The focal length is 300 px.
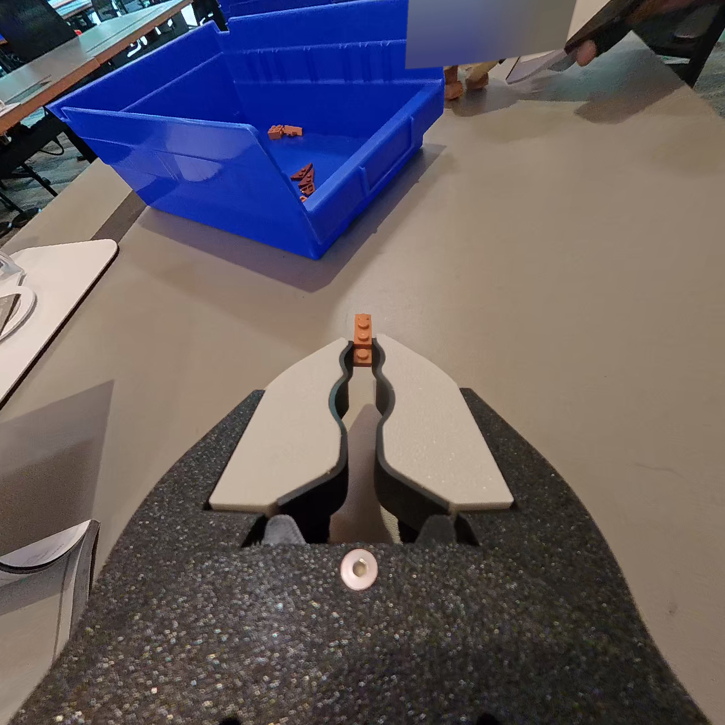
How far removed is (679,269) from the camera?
18.6 centimetres

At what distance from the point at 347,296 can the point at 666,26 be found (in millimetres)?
700

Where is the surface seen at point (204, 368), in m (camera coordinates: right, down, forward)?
(-0.112, 0.004, 0.216)

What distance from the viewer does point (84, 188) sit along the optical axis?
1.415ft

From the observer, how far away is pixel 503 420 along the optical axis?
3.28 inches

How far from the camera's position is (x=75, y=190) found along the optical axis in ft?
1.420

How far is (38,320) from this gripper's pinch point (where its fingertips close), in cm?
32.5

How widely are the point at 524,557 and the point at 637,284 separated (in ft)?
0.684

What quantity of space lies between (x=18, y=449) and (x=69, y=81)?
2081 mm

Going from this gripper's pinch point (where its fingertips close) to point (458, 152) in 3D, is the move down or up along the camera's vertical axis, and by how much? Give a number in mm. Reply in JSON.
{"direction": "up", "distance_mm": 198}

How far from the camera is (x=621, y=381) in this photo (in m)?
0.158

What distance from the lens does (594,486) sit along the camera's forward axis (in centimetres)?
13.7

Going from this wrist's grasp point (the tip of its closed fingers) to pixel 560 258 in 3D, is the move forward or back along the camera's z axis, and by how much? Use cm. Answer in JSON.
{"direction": "forward", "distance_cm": 6.4}

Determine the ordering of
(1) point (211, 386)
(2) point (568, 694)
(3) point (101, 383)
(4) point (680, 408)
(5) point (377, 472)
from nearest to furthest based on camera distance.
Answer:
(2) point (568, 694) < (5) point (377, 472) < (4) point (680, 408) < (1) point (211, 386) < (3) point (101, 383)

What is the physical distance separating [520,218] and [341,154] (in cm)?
21.4

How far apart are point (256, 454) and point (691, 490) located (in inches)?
7.00

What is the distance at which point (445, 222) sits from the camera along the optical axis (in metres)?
0.249

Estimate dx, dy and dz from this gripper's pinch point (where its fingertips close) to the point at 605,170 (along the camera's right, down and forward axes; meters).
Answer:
(0.196, -0.145, 0.101)

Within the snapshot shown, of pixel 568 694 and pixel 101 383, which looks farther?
pixel 101 383

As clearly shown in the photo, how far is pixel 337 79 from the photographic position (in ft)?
1.025

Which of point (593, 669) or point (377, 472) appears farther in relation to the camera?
point (377, 472)

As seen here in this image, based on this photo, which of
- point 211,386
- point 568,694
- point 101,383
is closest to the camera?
point 568,694

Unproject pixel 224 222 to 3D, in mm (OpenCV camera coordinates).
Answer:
(-127, -130, 281)

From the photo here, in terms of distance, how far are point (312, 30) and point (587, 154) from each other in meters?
0.280

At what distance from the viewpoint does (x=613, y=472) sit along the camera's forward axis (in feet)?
0.453

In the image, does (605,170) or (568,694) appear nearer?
(568,694)

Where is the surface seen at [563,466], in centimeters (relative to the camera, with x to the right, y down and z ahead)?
(9.5, 4.9, 14.3)
